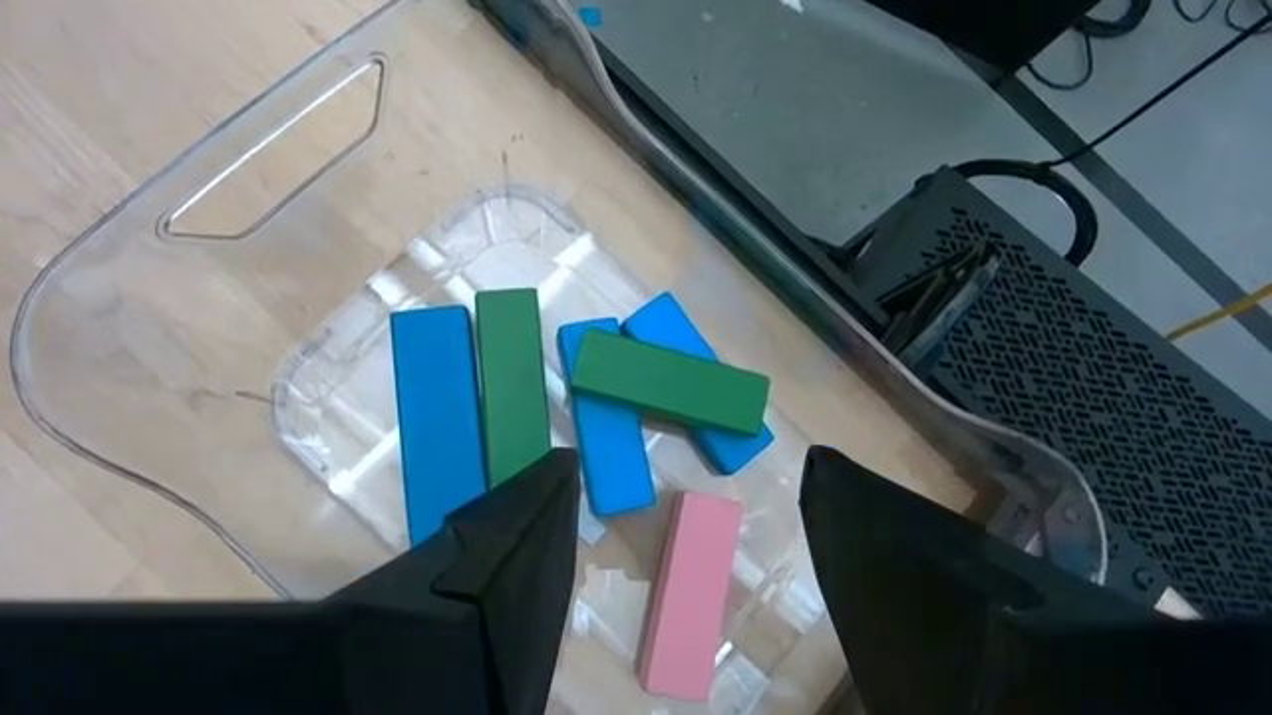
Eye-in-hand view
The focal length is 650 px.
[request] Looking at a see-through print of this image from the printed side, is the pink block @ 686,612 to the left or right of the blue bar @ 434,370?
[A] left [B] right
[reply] B
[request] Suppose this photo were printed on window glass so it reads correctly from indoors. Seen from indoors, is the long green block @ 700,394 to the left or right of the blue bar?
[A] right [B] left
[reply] A
